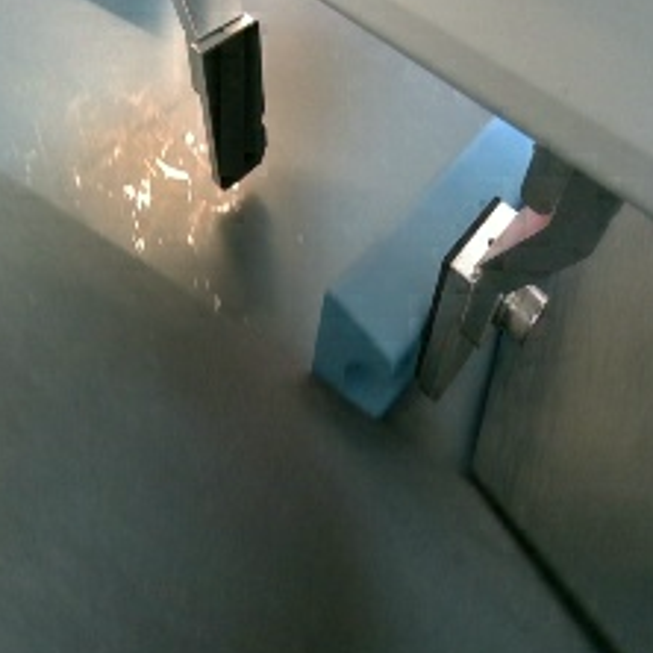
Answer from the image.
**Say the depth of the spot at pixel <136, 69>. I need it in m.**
0.200 meters.

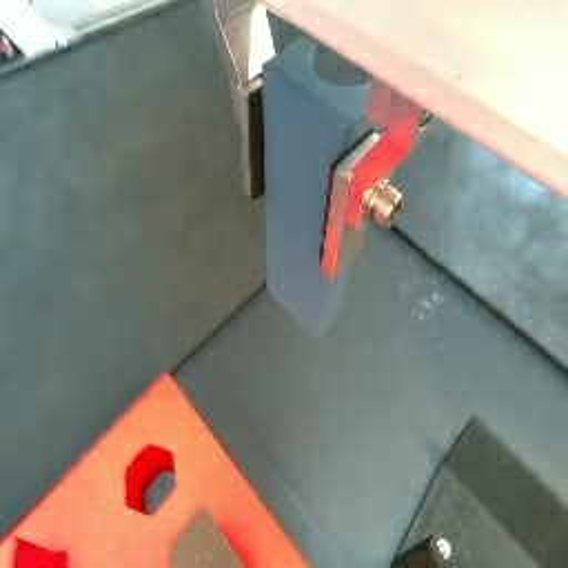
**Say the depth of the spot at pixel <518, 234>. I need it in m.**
0.353 meters.

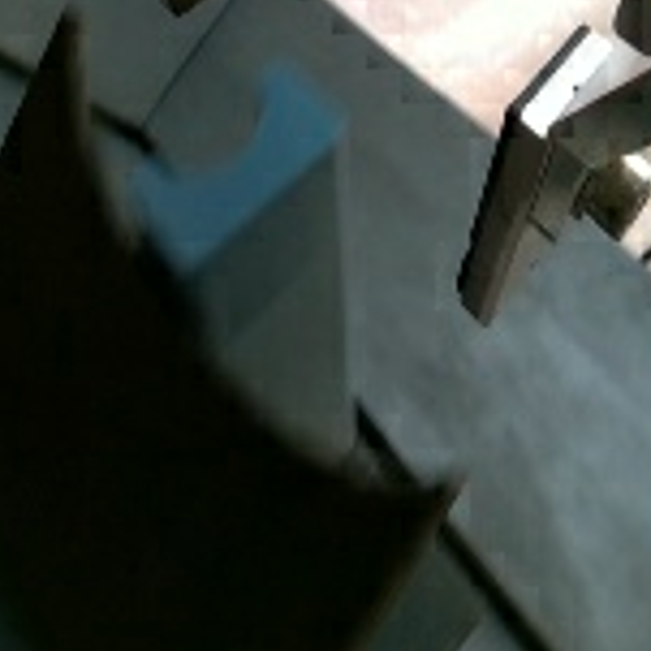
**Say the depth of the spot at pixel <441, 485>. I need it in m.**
0.098 meters.

